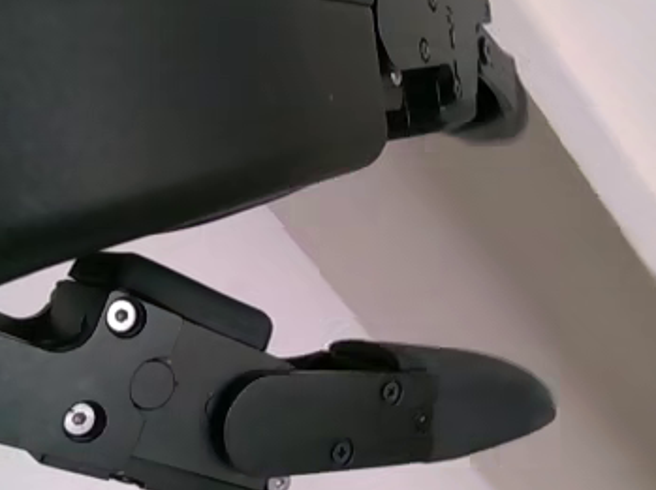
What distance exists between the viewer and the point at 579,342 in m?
0.648

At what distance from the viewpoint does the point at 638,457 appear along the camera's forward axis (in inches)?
26.69

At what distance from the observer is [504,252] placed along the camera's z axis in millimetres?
630

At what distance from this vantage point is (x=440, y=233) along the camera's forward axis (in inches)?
24.82

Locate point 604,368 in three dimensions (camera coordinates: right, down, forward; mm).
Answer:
(247, 111, 653)

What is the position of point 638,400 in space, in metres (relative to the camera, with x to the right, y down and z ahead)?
(0.281, 0.142, 0.660)

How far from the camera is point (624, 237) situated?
2.005ft

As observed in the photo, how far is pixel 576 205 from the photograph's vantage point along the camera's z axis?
0.612 meters

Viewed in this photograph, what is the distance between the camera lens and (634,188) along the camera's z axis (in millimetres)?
597

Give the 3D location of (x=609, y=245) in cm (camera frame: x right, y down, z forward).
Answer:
(23.5, 0.1, 61.9)

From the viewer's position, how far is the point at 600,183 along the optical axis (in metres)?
0.598

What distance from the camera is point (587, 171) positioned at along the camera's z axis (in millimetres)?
596
